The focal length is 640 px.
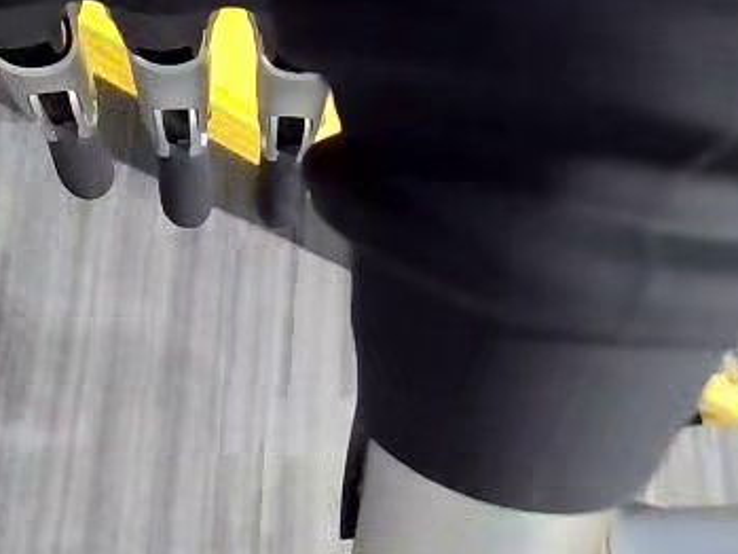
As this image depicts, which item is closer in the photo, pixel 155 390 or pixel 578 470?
pixel 578 470

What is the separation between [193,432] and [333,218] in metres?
0.653

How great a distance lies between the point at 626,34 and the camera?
0.048 metres

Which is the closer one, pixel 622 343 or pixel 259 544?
pixel 622 343

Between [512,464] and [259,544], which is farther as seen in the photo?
[259,544]

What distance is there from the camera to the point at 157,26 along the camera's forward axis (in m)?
0.133

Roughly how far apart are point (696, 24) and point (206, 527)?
0.702 meters

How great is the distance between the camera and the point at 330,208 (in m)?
0.067

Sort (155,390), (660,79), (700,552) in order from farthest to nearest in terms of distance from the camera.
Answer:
(700,552) → (155,390) → (660,79)

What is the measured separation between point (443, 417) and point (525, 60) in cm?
3.5

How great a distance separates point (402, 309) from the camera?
0.206 feet

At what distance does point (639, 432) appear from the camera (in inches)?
2.60

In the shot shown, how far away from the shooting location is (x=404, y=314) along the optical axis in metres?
0.063

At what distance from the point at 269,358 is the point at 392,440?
71.3 centimetres

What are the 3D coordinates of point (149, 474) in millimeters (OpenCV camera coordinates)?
(-223, 200, 617)

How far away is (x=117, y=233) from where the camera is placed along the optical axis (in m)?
0.636

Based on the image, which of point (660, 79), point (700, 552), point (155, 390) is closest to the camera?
point (660, 79)

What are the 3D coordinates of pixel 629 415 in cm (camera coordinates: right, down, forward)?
(2.5, 1.4, 6.3)

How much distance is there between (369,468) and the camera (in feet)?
0.256

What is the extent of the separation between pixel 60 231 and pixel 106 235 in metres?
0.049

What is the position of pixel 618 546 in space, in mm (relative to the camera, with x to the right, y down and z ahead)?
(391, 430, 1036)

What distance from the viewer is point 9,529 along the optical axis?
1.668 ft

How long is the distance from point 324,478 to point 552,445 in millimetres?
781
